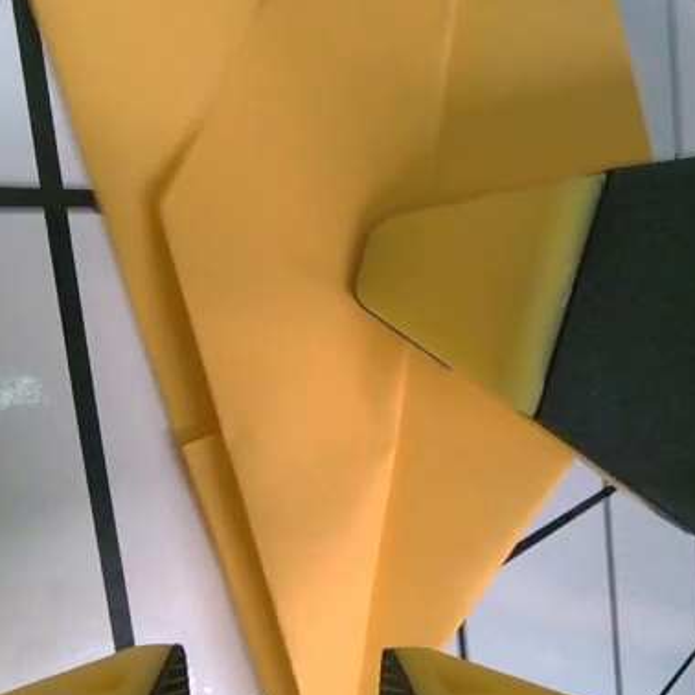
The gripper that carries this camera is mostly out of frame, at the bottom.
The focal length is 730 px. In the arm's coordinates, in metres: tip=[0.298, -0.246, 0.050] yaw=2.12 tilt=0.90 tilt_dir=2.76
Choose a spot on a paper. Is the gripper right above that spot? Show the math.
Paper: pixel (260, 114)
Going straight down, the gripper lands at: (114, 622)
Offset right in the image ~ 0.021 m
Offset up in the image ~ 0.088 m
Image right, in the arm's axes = (cos(yaw), sin(yaw)) = (cos(2.12), sin(2.12)) = (-0.522, 0.853)
Image up, in the arm's axes = (-sin(yaw), cos(yaw)) = (-0.853, -0.522)
Move = offset right * image right + offset up * image up = 0.021 * (-0.522, 0.853) + 0.088 * (-0.853, -0.522) = (-0.086, -0.028) m
Goal = tip + move = (0.298, -0.246) + (-0.086, -0.028) = (0.212, -0.274) m
Length of the move = sqrt((-0.086)**2 + (-0.028)**2) = 0.090 m
Lined up (within 0.02 m)? 0.090 >= 0.02, so no
